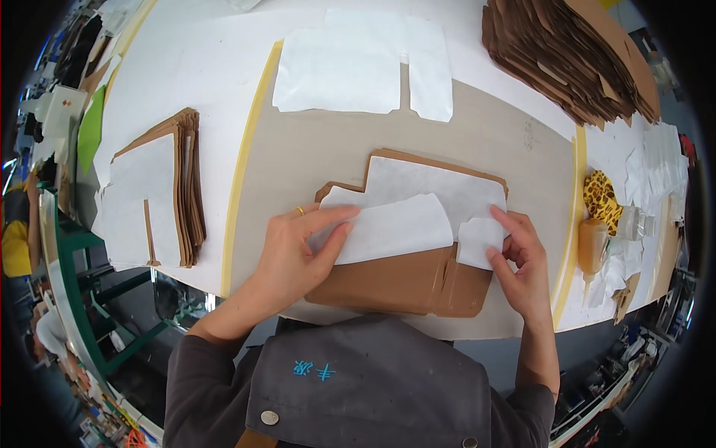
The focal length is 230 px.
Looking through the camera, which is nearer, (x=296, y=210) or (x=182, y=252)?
(x=296, y=210)

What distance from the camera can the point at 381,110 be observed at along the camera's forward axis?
0.849ft

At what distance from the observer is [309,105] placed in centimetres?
25.6

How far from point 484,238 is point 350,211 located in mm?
167

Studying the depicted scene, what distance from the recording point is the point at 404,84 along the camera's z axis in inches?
9.98

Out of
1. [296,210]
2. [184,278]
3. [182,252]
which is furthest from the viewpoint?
[184,278]

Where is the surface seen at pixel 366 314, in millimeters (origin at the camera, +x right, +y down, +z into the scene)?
(16, 120, 273)

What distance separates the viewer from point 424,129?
26.3 cm

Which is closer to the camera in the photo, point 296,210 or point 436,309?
point 296,210

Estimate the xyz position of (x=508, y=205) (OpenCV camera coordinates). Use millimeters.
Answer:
(210, -20, 260)

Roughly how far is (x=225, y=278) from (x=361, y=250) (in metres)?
0.20

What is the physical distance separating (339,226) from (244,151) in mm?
160

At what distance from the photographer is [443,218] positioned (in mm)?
235

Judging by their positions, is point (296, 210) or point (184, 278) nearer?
point (296, 210)

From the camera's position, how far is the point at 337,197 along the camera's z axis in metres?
0.24

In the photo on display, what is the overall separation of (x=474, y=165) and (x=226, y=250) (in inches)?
13.62

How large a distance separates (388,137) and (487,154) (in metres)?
0.14

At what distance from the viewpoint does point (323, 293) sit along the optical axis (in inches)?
10.65

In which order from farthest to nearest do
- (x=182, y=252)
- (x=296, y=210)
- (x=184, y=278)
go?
(x=184, y=278) > (x=182, y=252) > (x=296, y=210)

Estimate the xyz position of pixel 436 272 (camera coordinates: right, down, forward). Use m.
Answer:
(0.104, 0.065, 0.269)

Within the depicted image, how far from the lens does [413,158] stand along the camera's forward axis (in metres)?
0.27

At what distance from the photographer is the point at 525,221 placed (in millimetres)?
222

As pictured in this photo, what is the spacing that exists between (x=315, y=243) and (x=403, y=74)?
238mm
